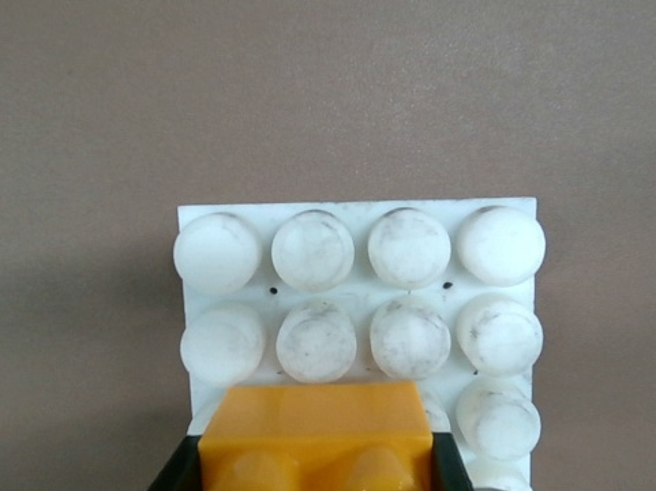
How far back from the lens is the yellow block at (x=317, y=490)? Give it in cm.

Approximately 13.8 centimetres.

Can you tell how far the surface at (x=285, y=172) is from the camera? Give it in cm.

Looks like 19.2 centimetres.

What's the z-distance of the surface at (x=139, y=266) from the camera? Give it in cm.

19.7 centimetres, roughly.

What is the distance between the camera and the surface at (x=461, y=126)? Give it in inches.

Depth: 7.4 inches.

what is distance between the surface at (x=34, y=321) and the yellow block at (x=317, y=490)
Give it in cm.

~12.8 centimetres

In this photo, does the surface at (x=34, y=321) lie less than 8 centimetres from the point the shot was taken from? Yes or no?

no

